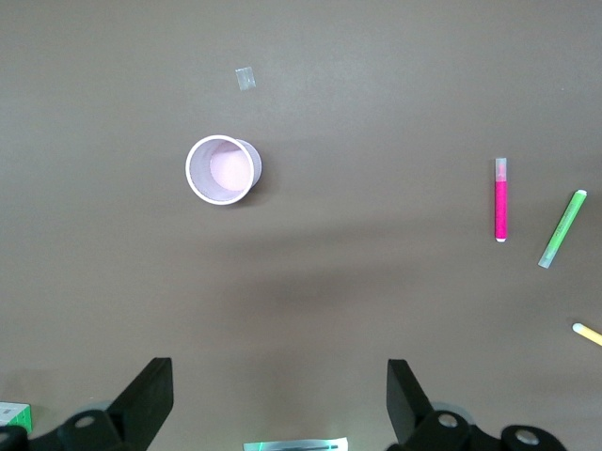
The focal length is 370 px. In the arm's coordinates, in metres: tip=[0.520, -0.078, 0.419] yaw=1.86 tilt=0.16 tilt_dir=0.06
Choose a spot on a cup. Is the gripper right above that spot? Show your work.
Cup: at (222, 163)
Spot straight below the gripper: (307, 203)
Offset right in the image ~ -0.129 m
Offset up in the image ~ 0.064 m
Image right, in the arm's axes = (cos(yaw), sin(yaw)) = (cos(1.86), sin(1.86)) = (-0.285, 0.958)
Image up, in the arm's axes = (-sin(yaw), cos(yaw)) = (-0.958, -0.285)
Move = offset right * image right + offset up * image up = -0.129 * (-0.285, 0.958) + 0.064 * (-0.958, -0.285) = (-0.025, -0.142) m
New position = tip + move = (0.520, -0.078) + (-0.025, -0.142) = (0.495, -0.220) m
Length of the move = sqrt((-0.025)**2 + (-0.142)**2) = 0.144 m
Lined up (within 0.02 m)? 0.144 >= 0.02, so no
